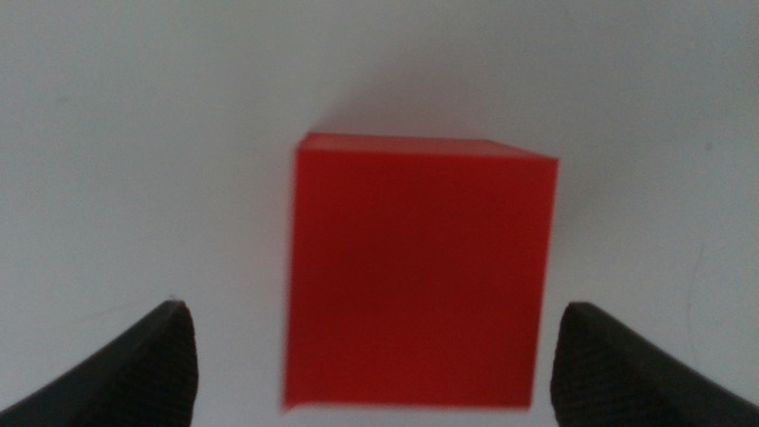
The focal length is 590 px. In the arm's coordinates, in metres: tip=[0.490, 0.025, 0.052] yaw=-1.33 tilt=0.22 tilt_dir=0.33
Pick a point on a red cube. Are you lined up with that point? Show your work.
Red cube: pixel (422, 211)
Spot straight below the gripper: (375, 348)
Error right in the image ≈ 0.007 m
Error up in the image ≈ 0.029 m
Image right, in the arm's axes = (cos(yaw), sin(yaw)) = (cos(-1.33), sin(-1.33)) = (0.238, -0.971)
Image up, in the arm's axes = (-sin(yaw), cos(yaw)) = (0.971, 0.238)
Move = error right × image right + error up × image up = 0.007 × (0.238, -0.971) + 0.029 × (0.971, 0.238) = (0.030, 0.000) m
Goal = tip + move = (0.490, 0.025) + (0.030, 0.000) = (0.520, 0.025) m
Length of the move = √(0.030² + 0.000²) = 0.030 m
Lined up (within 0.02 m)? 0.030 ≥ 0.02, so no
